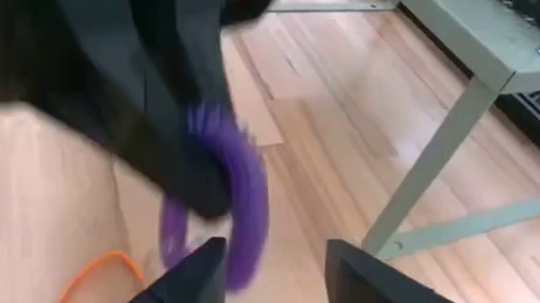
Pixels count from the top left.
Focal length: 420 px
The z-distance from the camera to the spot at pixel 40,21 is 4 inches.
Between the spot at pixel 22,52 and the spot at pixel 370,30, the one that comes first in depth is the spot at pixel 22,52.
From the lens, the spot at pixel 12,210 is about 10 inches away.
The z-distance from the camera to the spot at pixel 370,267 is 3 inches.
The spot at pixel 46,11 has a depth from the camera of 4 inches.
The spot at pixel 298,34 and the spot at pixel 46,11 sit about 15 inches from each other.
